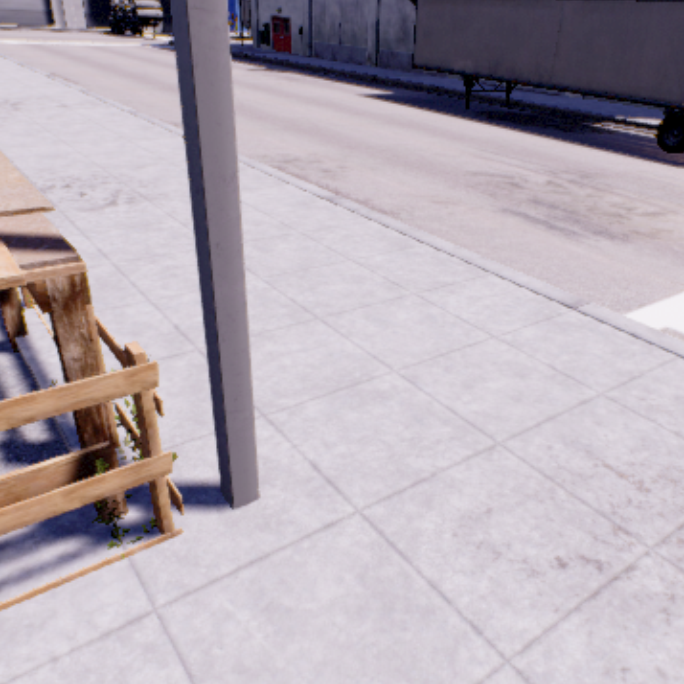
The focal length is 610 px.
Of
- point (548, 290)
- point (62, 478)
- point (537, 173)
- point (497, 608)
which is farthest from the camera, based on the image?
point (537, 173)

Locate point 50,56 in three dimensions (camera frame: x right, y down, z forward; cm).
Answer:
(-1622, -1604, 3680)

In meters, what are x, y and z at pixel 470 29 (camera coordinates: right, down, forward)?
(4.88, -11.64, 22.92)

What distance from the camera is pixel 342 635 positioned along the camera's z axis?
300 centimetres

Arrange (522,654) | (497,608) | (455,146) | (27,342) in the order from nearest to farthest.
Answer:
(522,654), (497,608), (27,342), (455,146)

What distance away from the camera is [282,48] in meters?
48.7

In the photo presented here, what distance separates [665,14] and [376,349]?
1670 cm

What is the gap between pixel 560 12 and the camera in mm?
19452

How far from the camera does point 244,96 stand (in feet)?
80.2

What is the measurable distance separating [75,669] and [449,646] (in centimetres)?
174

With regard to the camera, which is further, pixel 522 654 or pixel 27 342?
pixel 27 342

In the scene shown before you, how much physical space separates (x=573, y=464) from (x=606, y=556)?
2.79 feet

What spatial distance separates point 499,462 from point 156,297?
4.07 meters

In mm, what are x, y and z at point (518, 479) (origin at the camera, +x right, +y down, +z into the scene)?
(1203, 937, 4027)

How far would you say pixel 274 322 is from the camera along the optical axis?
6.12 metres

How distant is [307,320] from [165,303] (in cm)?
149

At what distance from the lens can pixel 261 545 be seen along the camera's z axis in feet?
11.6

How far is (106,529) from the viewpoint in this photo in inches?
144

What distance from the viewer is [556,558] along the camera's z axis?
341cm

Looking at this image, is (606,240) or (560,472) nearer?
(560,472)

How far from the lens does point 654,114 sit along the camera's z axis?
23.6m

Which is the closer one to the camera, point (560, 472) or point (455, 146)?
point (560, 472)

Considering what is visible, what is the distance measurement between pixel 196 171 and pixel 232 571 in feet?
6.84
